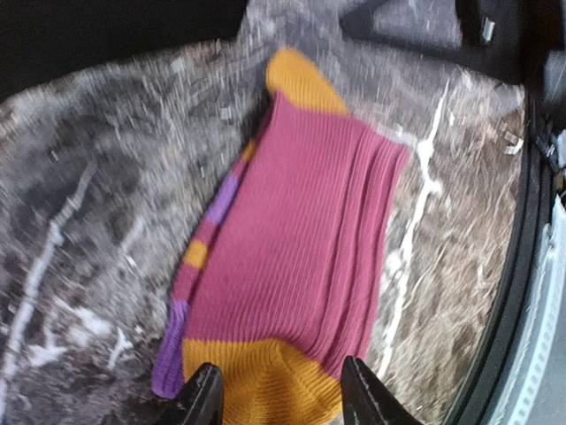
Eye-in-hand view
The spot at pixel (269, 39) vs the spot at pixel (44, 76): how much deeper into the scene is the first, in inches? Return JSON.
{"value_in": 2.2}

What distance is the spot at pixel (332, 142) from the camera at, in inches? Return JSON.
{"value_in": 5.8}

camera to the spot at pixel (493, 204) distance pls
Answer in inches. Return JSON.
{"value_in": 7.9}

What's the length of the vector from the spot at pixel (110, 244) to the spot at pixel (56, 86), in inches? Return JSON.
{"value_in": 3.6}

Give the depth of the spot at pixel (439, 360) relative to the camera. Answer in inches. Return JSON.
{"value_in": 5.9}

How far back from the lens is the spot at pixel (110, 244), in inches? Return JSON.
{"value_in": 4.5}

